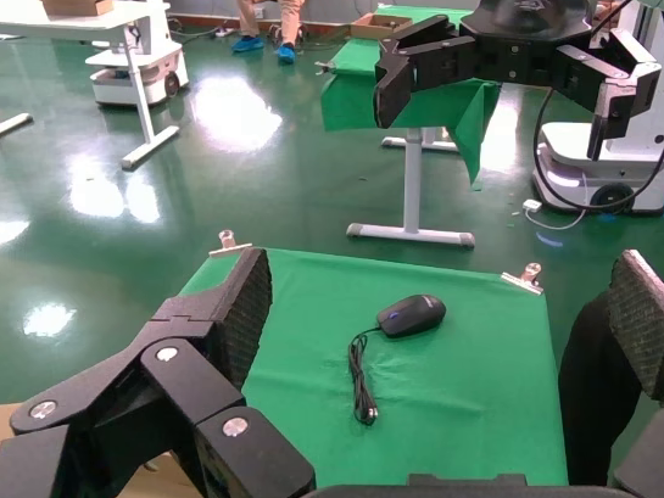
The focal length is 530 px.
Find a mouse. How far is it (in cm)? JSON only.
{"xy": [416, 314], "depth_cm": 77.7}
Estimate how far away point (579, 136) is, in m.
2.46
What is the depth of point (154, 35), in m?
3.58
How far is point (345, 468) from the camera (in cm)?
60.5
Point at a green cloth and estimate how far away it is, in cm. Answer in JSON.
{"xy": [462, 379], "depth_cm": 71.8}
